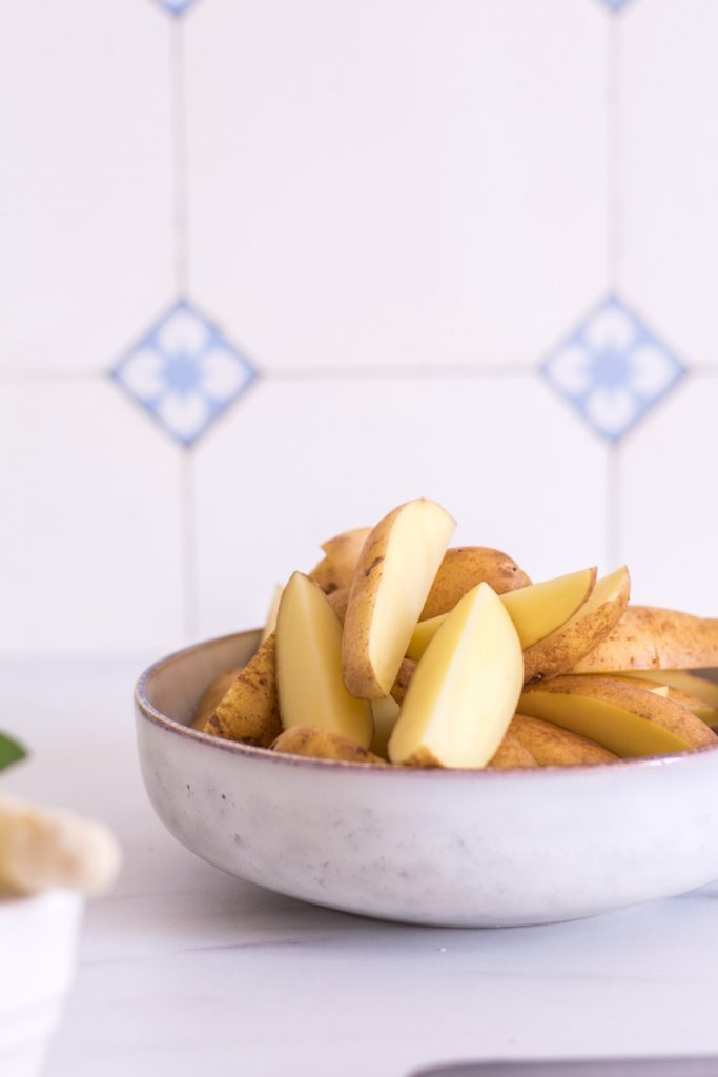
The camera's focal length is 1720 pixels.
Query: Which one is closer up, the raw potato at pixel <391, 593> or the diamond-shaped blue tile accent at pixel <184, 372>?
A: the diamond-shaped blue tile accent
B: the raw potato
Result: B
Query: Could a parallel gripper set to 8 cm close around the diamond-shaped blue tile accent at pixel <184, 372>?
A: No
B: Yes
Result: B
Query: how long the raw potato at pixel <391, 593> in real life
A: 2.2 cm
B: 11.1 cm
C: 3.7 cm
D: 6.4 cm
Result: D
Query: I need the width of the raw potato at pixel <391, 593>.
A: 3.7 cm
B: 9.2 cm
C: 2.3 cm
D: 5.8 cm
Result: C
